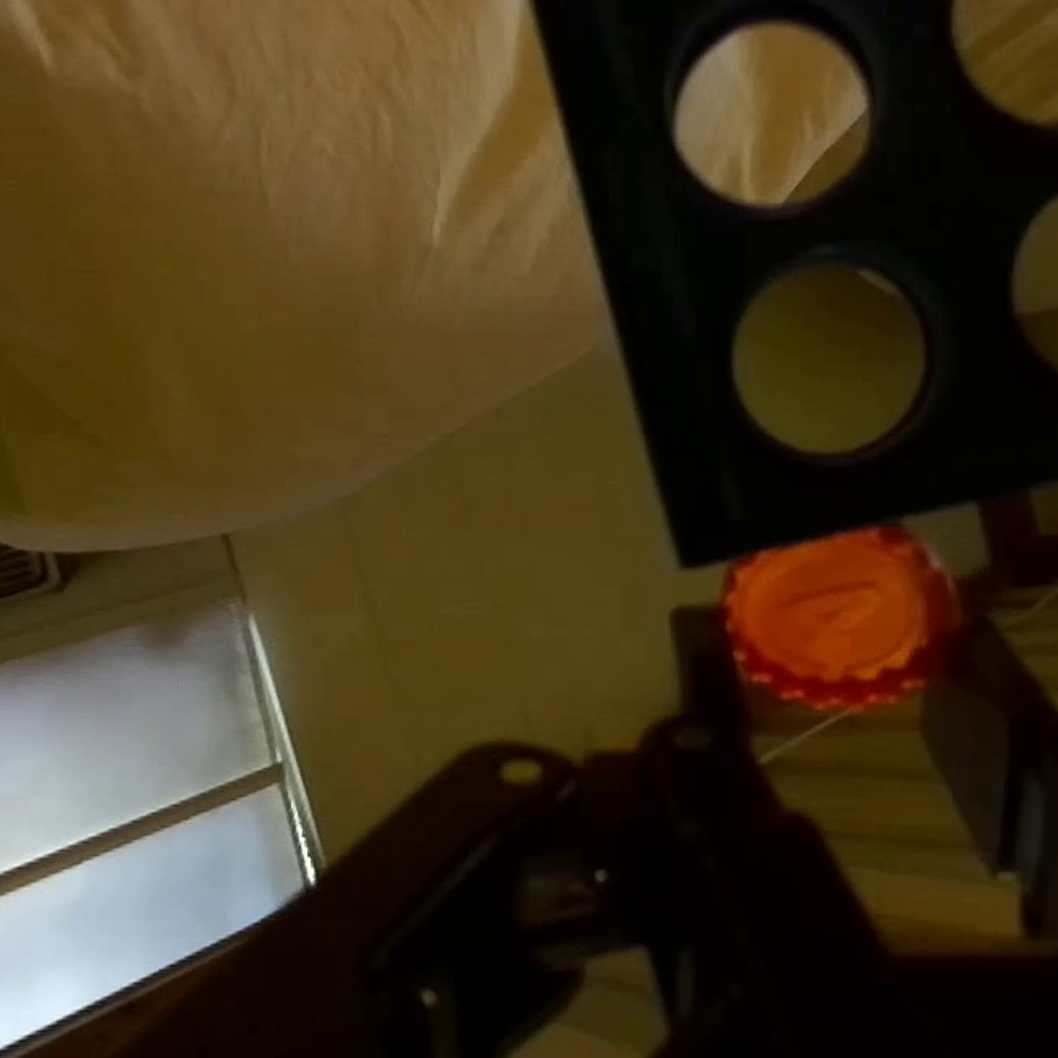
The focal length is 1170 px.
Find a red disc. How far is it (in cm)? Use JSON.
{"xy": [836, 618], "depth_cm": 15.6}
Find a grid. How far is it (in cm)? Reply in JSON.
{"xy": [956, 434], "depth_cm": 15.5}
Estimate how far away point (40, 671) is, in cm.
116.2
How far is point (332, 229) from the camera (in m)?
0.414
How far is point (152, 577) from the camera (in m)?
1.237
